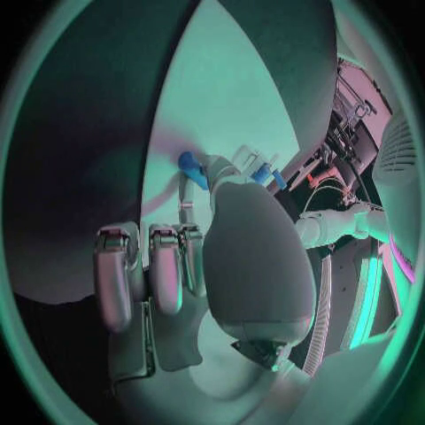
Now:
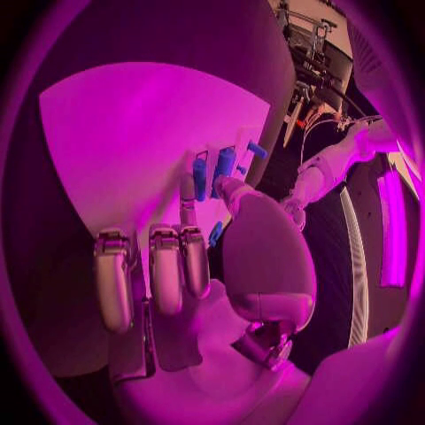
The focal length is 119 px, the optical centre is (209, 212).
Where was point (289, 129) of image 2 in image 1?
[298, 178]
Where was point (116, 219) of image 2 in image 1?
[175, 153]
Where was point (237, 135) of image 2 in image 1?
[273, 158]
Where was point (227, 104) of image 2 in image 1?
[280, 129]
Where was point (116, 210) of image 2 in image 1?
[180, 145]
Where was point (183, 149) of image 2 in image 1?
[245, 140]
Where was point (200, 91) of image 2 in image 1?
[274, 108]
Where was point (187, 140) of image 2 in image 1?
[250, 135]
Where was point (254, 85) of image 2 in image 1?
[299, 128]
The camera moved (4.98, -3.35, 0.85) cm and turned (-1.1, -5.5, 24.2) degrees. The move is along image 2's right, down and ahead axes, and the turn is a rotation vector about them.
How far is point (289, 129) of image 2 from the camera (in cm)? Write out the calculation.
Match in image 1: (298, 178)
Lens distortion: too large to triangulate
Estimated depth ≈ 126.0 cm
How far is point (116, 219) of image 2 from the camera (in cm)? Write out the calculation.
Match in image 1: (175, 153)
Lens distortion: too large to triangulate
Estimated depth ≈ 8.9 cm
